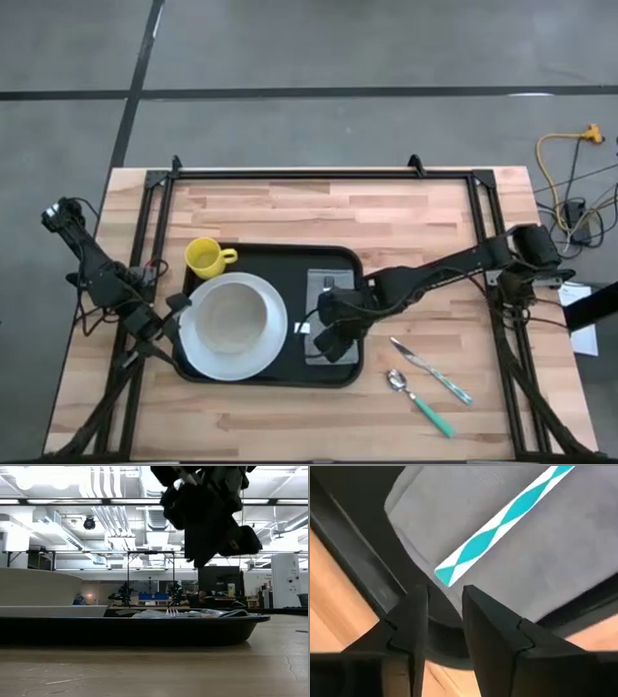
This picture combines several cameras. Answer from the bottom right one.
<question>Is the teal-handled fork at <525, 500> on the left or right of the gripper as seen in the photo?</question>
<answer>right</answer>
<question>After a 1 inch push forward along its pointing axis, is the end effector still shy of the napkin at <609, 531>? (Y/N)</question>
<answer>Y</answer>
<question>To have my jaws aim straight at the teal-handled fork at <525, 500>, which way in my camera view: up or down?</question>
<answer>up</answer>
